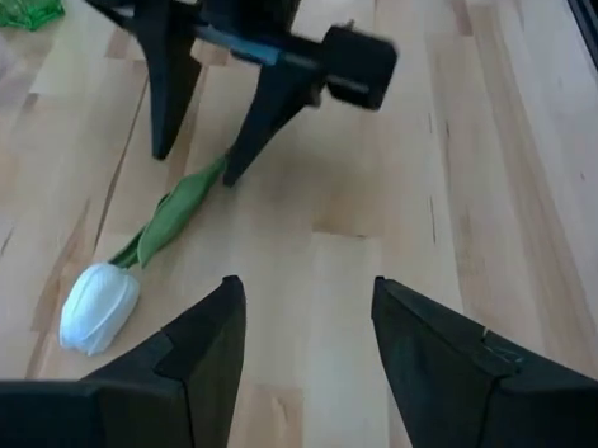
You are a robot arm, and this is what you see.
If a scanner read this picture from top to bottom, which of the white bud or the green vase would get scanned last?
the white bud
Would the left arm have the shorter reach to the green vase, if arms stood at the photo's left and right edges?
yes
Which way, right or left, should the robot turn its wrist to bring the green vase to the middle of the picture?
left
